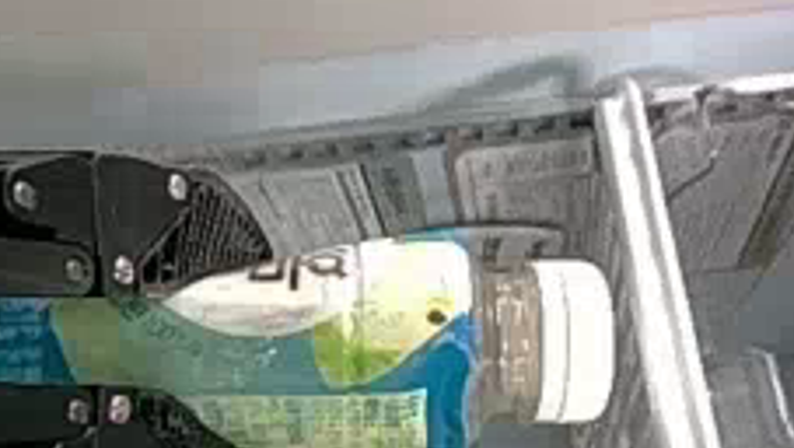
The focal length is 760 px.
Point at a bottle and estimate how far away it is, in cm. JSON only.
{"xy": [351, 348], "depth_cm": 13.7}
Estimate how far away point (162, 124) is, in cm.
27.4
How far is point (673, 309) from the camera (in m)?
0.216
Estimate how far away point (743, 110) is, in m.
0.295
